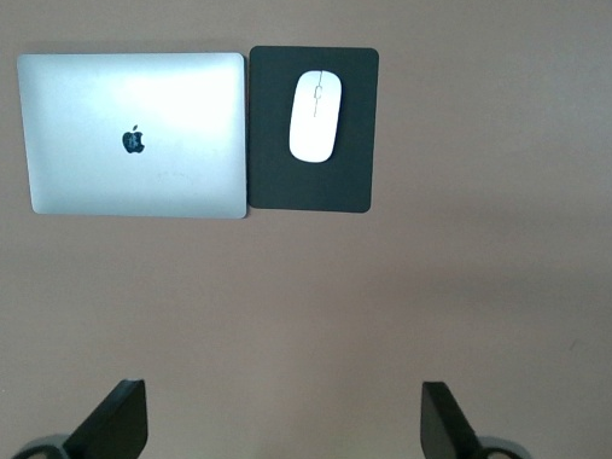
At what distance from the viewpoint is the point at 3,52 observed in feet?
2.032

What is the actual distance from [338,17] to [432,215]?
0.278 meters

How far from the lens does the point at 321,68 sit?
591 millimetres

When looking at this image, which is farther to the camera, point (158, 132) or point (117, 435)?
point (158, 132)

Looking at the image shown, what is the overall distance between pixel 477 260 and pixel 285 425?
0.367m

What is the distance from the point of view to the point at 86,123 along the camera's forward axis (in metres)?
0.620

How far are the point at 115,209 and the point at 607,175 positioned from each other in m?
0.651

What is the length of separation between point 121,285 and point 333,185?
0.335m

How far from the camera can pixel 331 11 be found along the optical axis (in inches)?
22.72

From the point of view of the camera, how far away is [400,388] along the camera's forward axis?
667mm

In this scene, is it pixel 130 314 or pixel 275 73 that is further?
pixel 130 314

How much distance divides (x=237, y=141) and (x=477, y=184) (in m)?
0.317

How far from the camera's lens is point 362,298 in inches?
25.41

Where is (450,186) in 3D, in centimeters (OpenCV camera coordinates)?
(18.9, -5.6, 60.7)

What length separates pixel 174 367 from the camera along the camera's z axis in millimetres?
689

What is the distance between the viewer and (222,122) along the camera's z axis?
0.603 metres

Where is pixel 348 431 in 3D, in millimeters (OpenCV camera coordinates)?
(62, 298, 687)

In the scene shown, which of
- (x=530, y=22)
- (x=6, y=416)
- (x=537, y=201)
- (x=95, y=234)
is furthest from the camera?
(x=6, y=416)

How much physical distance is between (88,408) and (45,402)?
2.73 inches

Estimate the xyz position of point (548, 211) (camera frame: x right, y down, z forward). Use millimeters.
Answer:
(317, -23, 603)

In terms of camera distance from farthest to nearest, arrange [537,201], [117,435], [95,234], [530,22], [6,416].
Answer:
[6,416] > [95,234] > [537,201] > [530,22] > [117,435]

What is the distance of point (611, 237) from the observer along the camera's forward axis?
60.2cm
